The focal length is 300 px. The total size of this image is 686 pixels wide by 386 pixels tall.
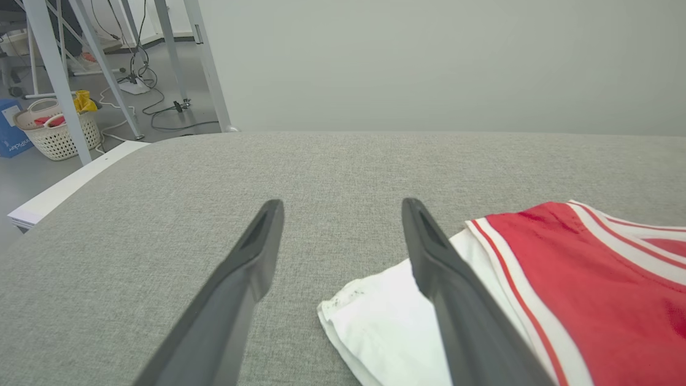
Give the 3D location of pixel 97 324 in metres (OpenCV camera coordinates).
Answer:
(-0.156, 0.084, 0.179)

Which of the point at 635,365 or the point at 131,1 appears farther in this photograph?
the point at 131,1

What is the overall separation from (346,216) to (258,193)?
0.088 metres

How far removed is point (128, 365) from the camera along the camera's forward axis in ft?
0.525

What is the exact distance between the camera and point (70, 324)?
18.0cm

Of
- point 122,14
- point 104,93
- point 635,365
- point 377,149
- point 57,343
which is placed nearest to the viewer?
point 635,365

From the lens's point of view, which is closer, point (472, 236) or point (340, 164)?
point (472, 236)

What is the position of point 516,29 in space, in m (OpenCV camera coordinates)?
(0.281, -0.265, 0.483)

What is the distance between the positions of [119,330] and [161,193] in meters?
0.145

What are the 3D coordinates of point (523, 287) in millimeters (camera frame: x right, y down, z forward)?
(108, 56, 182)

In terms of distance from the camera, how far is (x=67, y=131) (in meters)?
1.026

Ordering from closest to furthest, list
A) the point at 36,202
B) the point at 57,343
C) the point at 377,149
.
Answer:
the point at 57,343 < the point at 377,149 < the point at 36,202

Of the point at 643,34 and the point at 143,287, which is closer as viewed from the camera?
the point at 143,287

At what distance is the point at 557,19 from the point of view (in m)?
0.467

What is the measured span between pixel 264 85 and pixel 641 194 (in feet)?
1.913

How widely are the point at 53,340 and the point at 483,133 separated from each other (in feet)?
1.438

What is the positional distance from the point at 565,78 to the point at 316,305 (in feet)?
1.929

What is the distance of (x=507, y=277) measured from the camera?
7.38 inches

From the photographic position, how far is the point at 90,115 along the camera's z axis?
1.085 meters

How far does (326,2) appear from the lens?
1.615 ft

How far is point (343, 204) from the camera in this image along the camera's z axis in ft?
0.838

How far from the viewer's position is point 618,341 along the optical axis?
15.1 centimetres

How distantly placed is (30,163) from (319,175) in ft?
4.749
